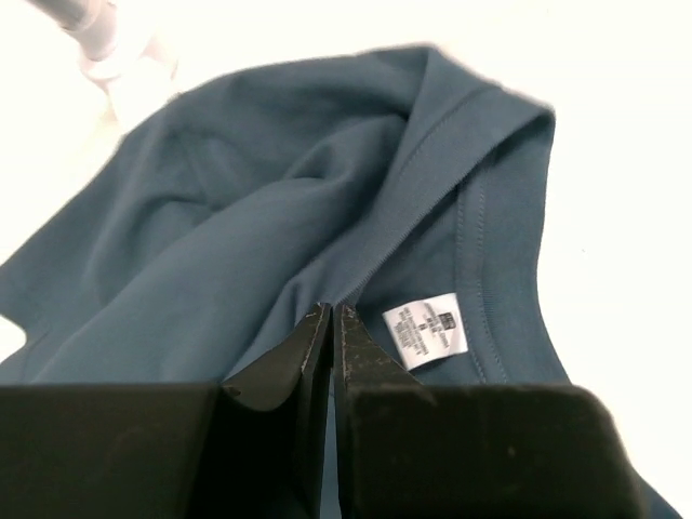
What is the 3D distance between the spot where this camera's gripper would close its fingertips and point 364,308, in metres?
0.02

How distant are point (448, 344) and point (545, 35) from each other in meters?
0.14

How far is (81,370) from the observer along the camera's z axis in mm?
186

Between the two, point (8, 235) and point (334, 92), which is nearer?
point (334, 92)

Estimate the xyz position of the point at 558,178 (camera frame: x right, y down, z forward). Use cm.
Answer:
(8.7, -3.6, 17.4)

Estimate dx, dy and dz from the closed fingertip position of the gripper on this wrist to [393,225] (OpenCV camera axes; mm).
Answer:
(23, -31, 12)

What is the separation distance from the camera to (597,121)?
172mm

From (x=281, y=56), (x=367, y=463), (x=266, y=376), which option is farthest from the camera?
(x=281, y=56)

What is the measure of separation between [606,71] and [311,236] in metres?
0.14

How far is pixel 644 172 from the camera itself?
164 millimetres

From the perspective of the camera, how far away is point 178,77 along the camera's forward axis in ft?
0.81

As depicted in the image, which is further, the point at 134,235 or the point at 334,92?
the point at 134,235

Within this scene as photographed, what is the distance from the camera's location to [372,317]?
16.8cm

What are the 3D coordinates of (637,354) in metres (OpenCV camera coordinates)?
(0.109, 0.034, 0.158)

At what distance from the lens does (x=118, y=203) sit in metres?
0.21

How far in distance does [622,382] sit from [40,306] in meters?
0.29

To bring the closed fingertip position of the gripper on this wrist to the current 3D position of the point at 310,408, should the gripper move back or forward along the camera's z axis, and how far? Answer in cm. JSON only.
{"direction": "back", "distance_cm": 6.3}

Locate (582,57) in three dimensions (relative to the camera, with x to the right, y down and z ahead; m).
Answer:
(0.098, -0.087, 0.176)

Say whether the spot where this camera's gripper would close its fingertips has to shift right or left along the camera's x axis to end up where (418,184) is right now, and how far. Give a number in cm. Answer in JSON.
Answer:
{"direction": "right", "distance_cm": 3.2}

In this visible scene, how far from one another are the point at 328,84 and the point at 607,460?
17.5 cm

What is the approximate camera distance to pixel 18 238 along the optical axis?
0.28 meters

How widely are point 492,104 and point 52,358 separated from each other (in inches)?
8.89

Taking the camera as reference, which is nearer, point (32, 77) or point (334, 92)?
point (334, 92)

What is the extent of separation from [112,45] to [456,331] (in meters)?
0.23

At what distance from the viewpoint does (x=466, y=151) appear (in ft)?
0.52

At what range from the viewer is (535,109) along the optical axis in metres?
0.16

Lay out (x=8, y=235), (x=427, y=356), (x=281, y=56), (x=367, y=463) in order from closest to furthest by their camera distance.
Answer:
1. (x=367, y=463)
2. (x=427, y=356)
3. (x=281, y=56)
4. (x=8, y=235)
